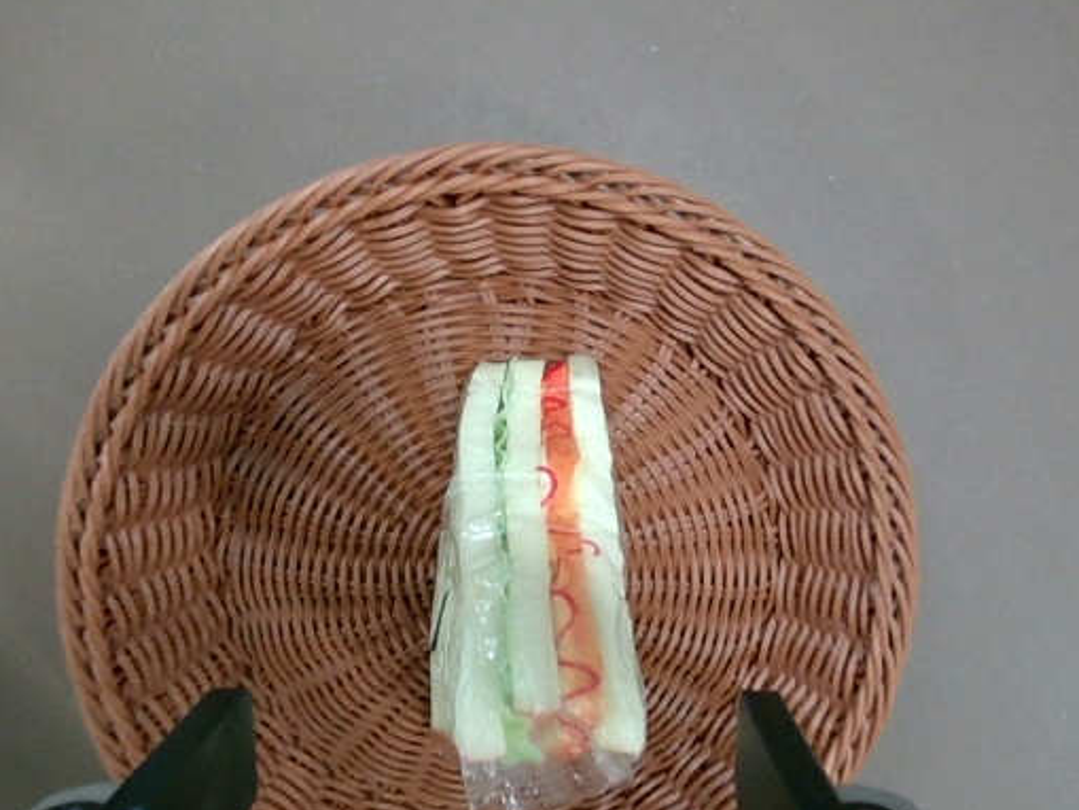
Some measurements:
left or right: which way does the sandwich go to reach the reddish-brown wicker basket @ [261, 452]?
left
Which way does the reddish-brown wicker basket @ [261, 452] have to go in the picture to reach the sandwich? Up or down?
down
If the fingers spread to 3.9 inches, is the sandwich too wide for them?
nope
